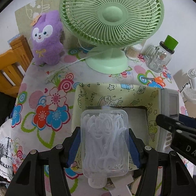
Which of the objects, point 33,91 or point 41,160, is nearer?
point 41,160

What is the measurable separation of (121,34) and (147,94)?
0.145 meters

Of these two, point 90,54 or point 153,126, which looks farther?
point 90,54

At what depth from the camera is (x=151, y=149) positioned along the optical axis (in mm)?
64

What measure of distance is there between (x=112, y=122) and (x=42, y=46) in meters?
0.331

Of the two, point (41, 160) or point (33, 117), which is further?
point (33, 117)

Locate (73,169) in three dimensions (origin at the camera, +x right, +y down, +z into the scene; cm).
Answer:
(-3.7, 10.2, 10.1)

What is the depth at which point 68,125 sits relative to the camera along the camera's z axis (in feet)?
0.742

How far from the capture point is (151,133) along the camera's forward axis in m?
0.200

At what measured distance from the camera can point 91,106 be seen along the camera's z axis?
0.237 meters

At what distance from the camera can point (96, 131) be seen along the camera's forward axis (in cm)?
10.6

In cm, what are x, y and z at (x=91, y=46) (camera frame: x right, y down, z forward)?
(-3.1, -24.0, 38.5)

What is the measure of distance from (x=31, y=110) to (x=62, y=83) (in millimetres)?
137

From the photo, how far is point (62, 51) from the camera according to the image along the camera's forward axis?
1.219 feet

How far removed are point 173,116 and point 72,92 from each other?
0.262 meters

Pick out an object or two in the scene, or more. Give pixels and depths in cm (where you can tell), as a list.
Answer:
- pale green cartoon-print storage box [116, 91]: 18.3 cm
- wooden chair [1, 72]
- green desk fan [111, 30]: 14.8 cm
- purple plush [46, 37]: 23.1 cm

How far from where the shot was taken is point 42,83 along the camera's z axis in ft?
0.924

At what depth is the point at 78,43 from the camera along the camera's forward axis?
36.8cm
